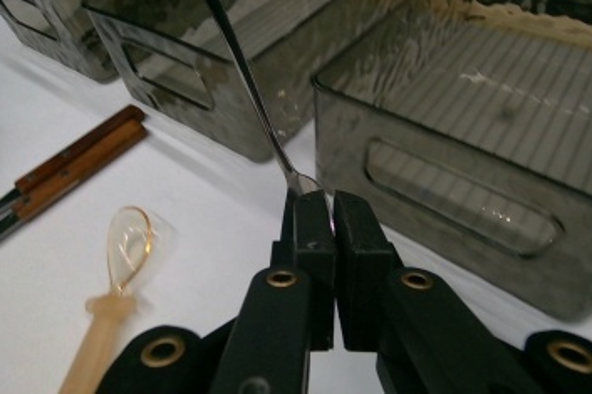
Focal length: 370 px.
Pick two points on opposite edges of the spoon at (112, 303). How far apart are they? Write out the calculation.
Actual size ≈ 2.1 cm
Endpoints: (93, 298), (133, 310)
Size in the image = √((133 − 93)² + (310 − 298)²) = 42 px
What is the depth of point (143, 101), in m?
0.294
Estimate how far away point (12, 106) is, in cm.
31.4
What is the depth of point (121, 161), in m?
0.258
